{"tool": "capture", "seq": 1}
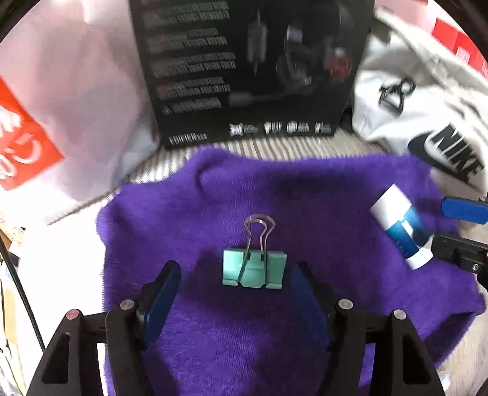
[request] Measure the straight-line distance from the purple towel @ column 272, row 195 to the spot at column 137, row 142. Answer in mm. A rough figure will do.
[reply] 141 mm
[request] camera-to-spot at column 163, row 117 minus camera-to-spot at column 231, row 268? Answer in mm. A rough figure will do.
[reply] 49 mm
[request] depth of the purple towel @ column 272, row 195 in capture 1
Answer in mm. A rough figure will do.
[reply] 160 mm
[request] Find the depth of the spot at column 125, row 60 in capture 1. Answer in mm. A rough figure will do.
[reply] 119 mm
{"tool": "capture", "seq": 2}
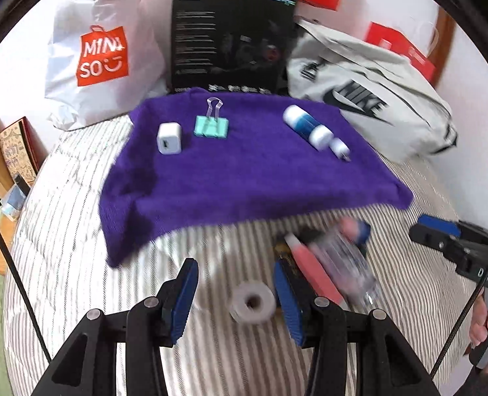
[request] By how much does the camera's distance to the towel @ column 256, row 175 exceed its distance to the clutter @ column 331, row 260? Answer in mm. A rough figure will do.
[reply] 71 mm
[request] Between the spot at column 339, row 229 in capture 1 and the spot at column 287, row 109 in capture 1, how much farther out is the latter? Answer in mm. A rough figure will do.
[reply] 38 mm
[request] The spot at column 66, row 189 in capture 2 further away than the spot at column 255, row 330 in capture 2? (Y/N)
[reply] Y
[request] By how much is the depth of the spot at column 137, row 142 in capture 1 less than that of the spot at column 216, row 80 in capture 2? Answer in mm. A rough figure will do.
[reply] 156 mm
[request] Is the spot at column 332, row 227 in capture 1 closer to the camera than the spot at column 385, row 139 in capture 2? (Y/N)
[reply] Y
